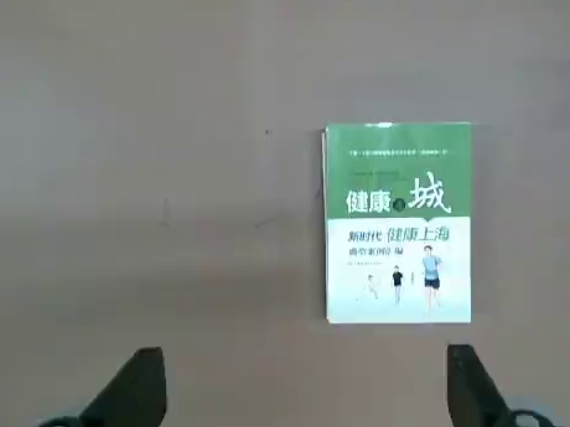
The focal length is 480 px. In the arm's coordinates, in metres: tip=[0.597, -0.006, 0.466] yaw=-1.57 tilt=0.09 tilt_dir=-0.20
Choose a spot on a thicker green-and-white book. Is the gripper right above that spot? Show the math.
Thicker green-and-white book: at (397, 222)
Going straight down, the gripper lands at: (324, 217)
Offset right in the picture ≈ 0.087 m
Offset up in the picture ≈ -0.006 m
Picture right, in the arm's axes = (cos(yaw), sin(yaw)) = (cos(-1.57), sin(-1.57)) = (0.001, -1.000)
Picture up, in the arm's axes = (-sin(yaw), cos(yaw)) = (1.000, 0.001)
Move = offset right * picture right + offset up * picture up = 0.087 * (0.001, -1.000) + (-0.006) * (1.000, 0.001) = (-0.006, -0.087) m
New position = tip + move = (0.597, -0.006) + (-0.006, -0.087) = (0.591, -0.093) m
Distance to move = sqrt((-0.006)^2 + (-0.087)^2) = 0.087 m
Lined up (within 0.02 m)? 0.087 >= 0.02, so no
